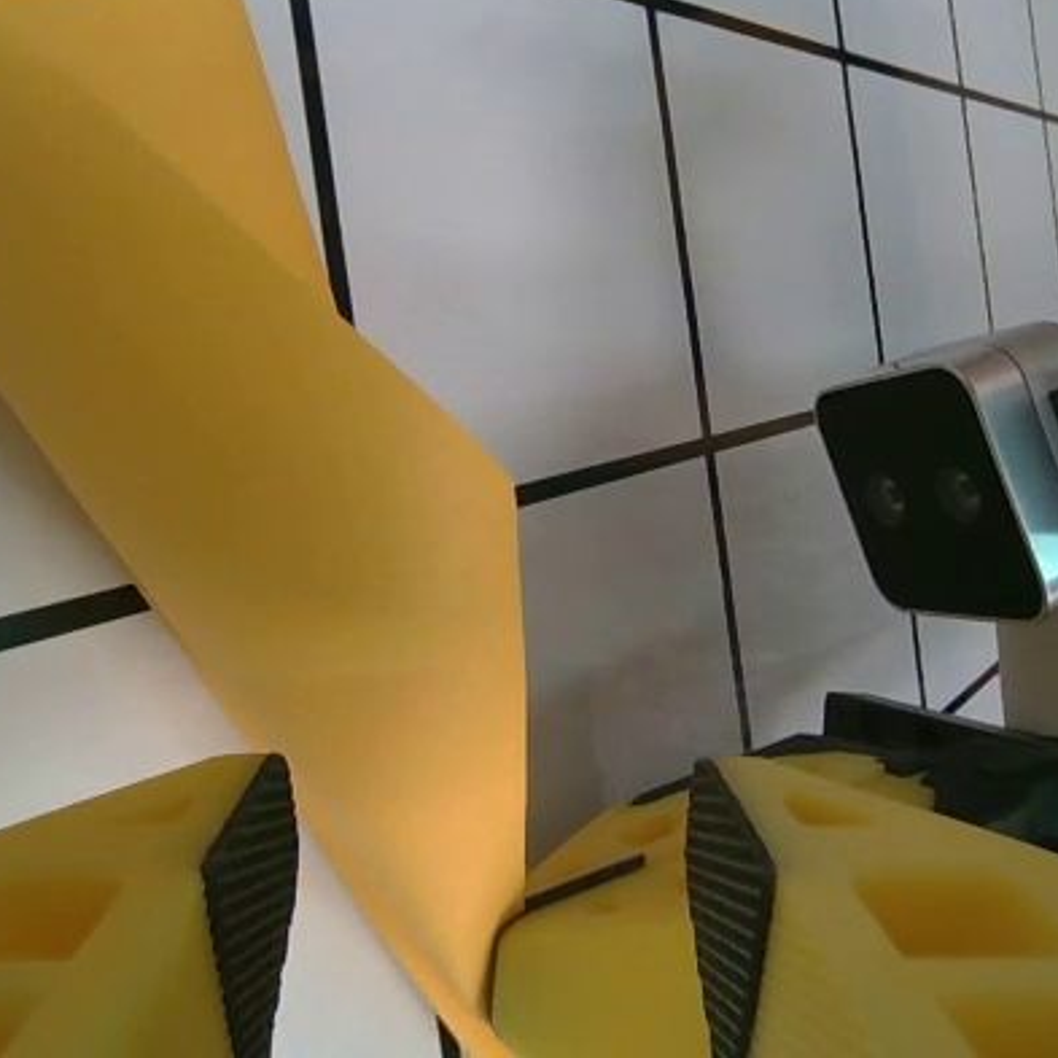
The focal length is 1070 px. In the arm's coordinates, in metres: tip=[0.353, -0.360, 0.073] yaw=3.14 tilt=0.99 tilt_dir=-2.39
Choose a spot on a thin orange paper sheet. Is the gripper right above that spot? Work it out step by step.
Thin orange paper sheet: at (65, 149)
Where the gripper would land: (127, 735)
Error right in the picture ≈ -0.023 m
Error up in the picture ≈ 0.066 m
Picture right, in the arm's axes = (cos(yaw), sin(yaw)) = (cos(3.14), sin(3.14)) = (-1.000, 0.002)
Picture up, in the arm's axes = (-sin(yaw), cos(yaw)) = (-0.002, -1.000)
Move = error right × picture right + error up × picture up = -0.023 × (-1.000, 0.002) + 0.066 × (-0.002, -1.000) = (0.023, -0.066) m
New position = tip + move = (0.353, -0.360) + (0.023, -0.066) = (0.376, -0.426) m
Distance to move = √(0.023² + (-0.066)²) = 0.070 m
Lined up (within 0.02 m)? 0.070 ≥ 0.02, so no
